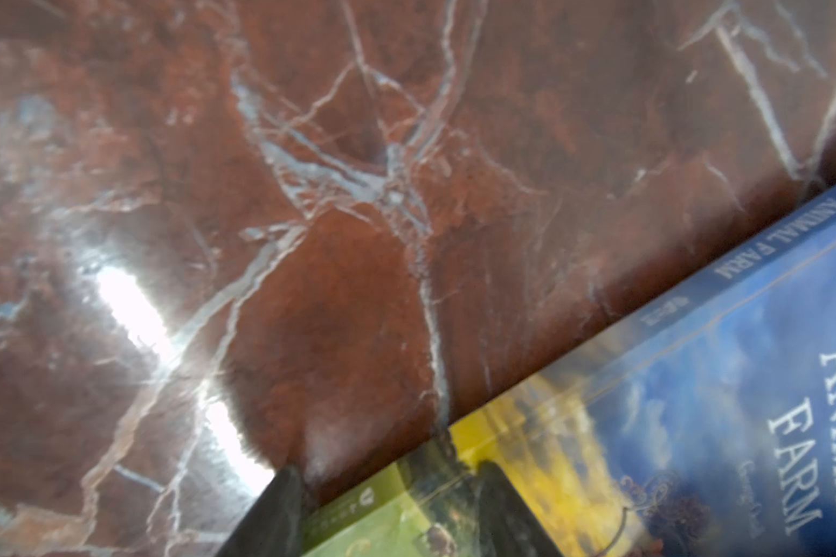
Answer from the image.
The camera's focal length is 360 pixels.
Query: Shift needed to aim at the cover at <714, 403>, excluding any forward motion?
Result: right: 8.9 centimetres and up: 1.4 centimetres
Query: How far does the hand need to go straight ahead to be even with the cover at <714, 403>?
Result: 1.1 centimetres
